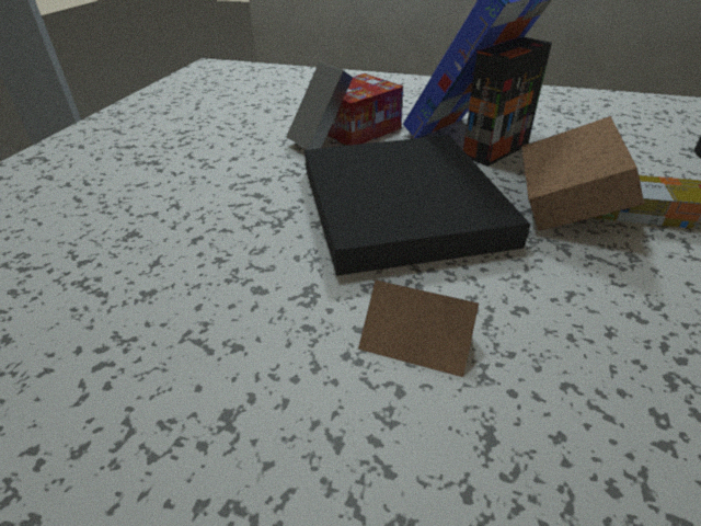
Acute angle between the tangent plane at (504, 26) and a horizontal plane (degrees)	59
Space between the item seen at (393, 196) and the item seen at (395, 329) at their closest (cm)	5.2
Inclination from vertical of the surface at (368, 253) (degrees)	0
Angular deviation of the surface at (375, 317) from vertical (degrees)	49
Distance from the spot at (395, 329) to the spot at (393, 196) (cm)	16.7
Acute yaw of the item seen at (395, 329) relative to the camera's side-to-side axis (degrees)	20
